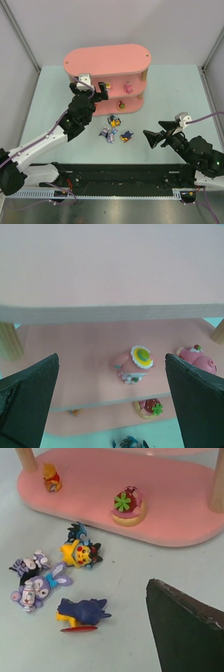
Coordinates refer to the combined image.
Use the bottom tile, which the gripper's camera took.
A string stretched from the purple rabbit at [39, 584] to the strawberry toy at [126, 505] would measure 17.0 centimeters.
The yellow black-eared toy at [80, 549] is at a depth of 45.3 centimeters.
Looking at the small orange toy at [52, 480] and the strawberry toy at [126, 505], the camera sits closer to the strawberry toy.
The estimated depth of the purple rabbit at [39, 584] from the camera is 43.7 centimeters.
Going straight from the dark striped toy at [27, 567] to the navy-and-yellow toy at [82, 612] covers 11.9 centimeters.
